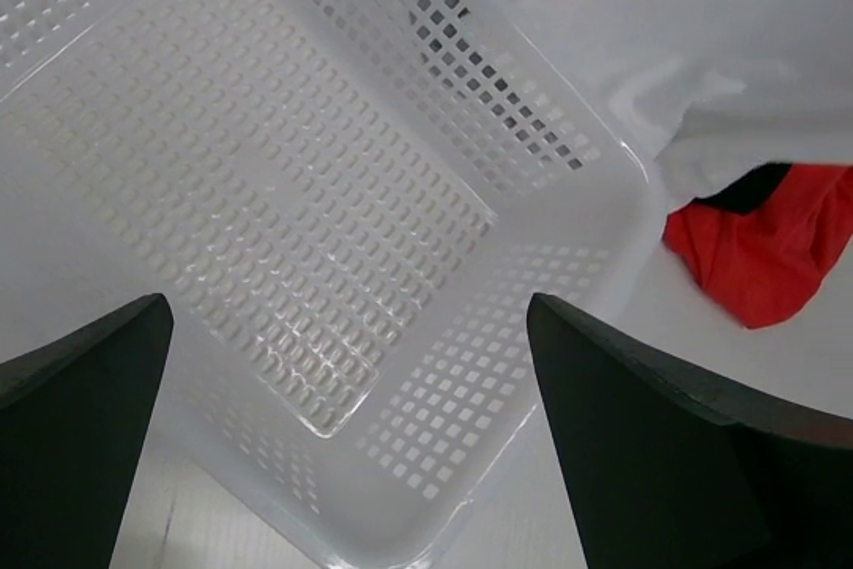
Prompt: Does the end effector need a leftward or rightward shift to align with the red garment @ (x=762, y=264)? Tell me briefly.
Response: Right, as far as I can tell.

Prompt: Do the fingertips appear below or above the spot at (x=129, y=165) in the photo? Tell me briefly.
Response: The fingertips appear below the spot at (x=129, y=165) in the photo.

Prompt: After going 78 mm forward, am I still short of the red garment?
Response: yes

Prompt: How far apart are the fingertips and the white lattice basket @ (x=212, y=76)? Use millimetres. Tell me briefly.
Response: Around 260 mm to the white lattice basket.

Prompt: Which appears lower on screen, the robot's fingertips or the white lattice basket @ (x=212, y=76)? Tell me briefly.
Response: In the image, the robot's fingertips appear lower than the white lattice basket @ (x=212, y=76).

